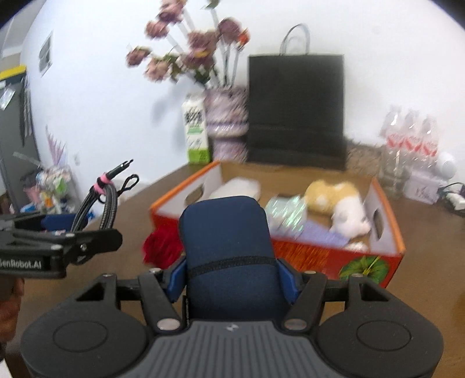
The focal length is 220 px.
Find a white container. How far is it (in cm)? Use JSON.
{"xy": [238, 187], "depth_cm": 41.1}
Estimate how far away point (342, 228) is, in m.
0.302
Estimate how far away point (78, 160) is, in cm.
126.8
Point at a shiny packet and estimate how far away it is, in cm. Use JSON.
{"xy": [286, 212], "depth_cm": 30.5}
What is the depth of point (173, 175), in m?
0.623
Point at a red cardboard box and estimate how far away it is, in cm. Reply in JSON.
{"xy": [375, 262], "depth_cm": 19.2}
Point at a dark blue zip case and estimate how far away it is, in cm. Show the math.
Pixel: (227, 233)
Opposite edges: (187, 265), (274, 255)
Span in pixels = √((274 - 187)² + (265 - 255)²) = 88 px
Physical span ≈ 4.8 cm
Depth = focal length · physical span / span in pixels = 220 · 4.8 / 88 = 12.0 cm
